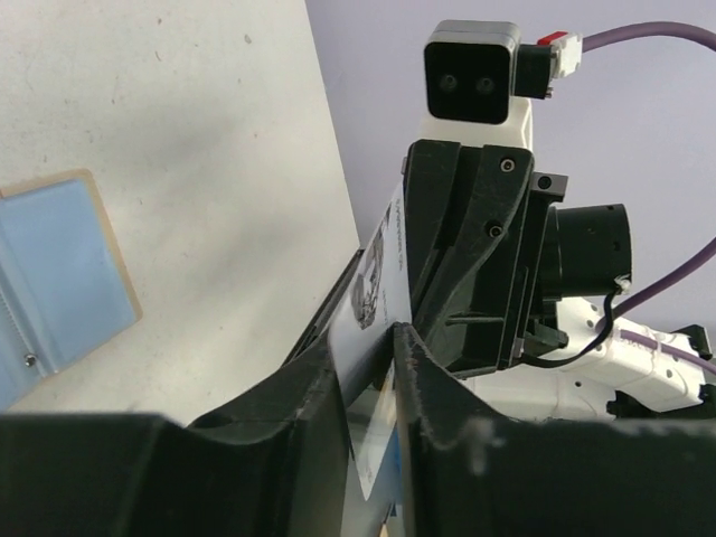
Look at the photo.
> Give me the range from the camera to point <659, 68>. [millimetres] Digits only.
584
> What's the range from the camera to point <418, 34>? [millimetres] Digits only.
654
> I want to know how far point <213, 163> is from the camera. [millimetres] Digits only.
436
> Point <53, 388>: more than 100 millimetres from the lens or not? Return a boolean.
true
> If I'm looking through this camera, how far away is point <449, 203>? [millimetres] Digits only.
210
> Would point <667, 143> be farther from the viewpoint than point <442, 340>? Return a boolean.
true
